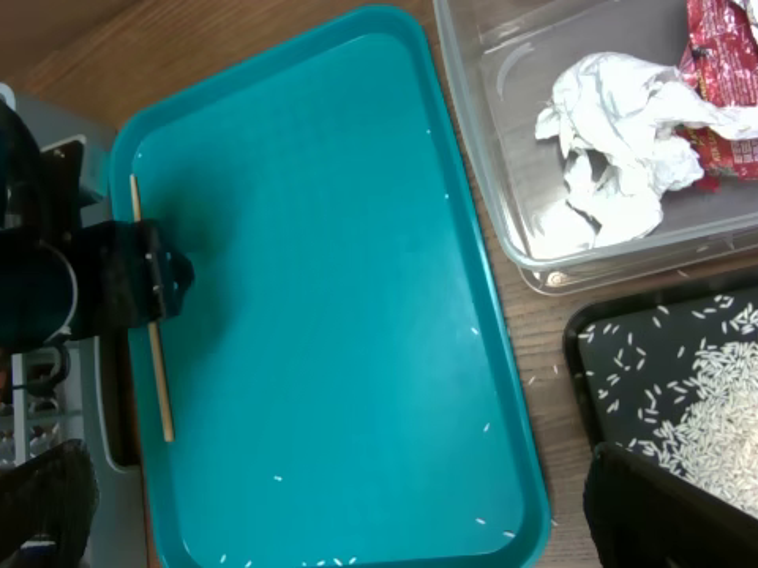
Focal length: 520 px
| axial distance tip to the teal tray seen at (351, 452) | 21.3 centimetres |
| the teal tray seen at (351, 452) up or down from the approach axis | down |
